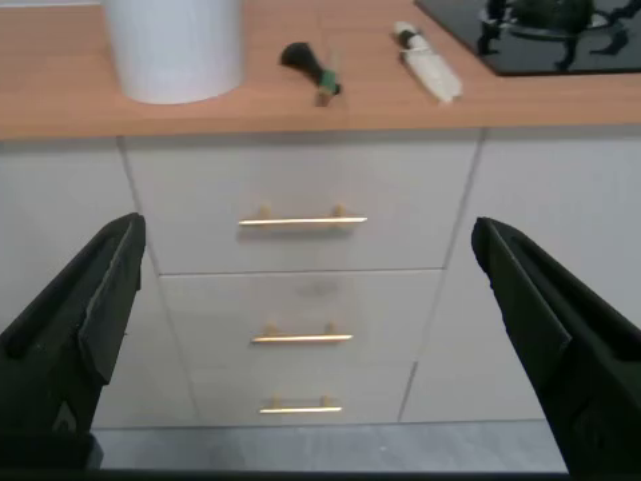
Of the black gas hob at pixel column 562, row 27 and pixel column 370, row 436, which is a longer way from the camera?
pixel column 370, row 436
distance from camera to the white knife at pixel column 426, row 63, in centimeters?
49.9 cm
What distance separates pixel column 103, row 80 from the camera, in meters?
0.474 m
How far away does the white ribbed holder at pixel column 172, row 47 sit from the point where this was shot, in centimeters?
41.6 cm
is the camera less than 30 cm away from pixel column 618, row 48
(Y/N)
N
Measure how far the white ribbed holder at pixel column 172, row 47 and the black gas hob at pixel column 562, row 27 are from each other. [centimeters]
49.8 cm
